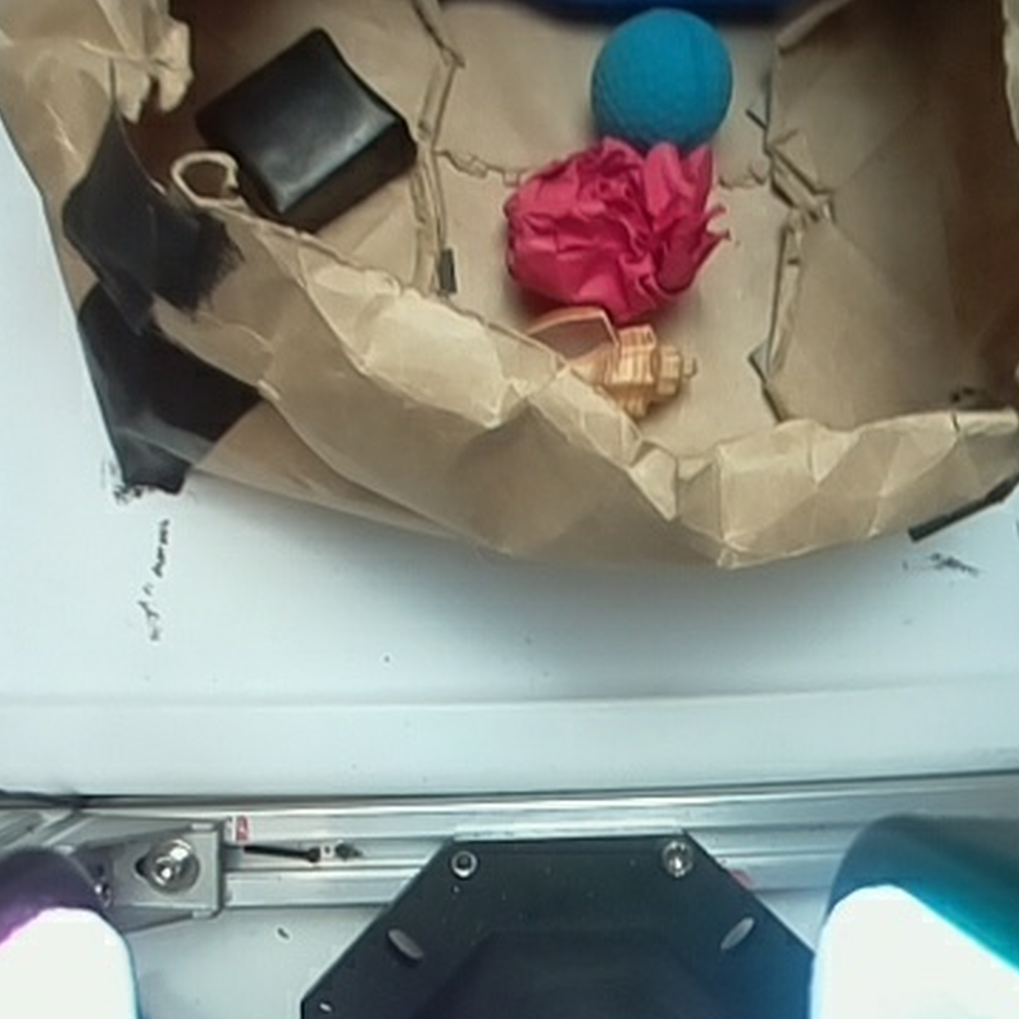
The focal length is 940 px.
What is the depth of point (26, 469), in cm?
28.3
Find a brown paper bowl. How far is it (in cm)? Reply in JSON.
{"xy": [438, 401], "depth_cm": 18.2}
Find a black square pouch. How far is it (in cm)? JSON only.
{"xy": [307, 126], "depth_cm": 26.1}
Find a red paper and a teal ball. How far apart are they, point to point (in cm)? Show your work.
Red paper: at (611, 225), depth ≈ 25.2 cm
Teal ball: at (662, 78), depth ≈ 24.7 cm
Gap in the image plane ≈ 4.1 cm
Depth gap = 25.2 - 24.7 = 0.5 cm
Total distance = √(gap in the image plane² + depth gap²) = √(4.1² + 0.5²) = 4.1 cm
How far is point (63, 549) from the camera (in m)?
0.281
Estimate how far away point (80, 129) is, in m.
0.186
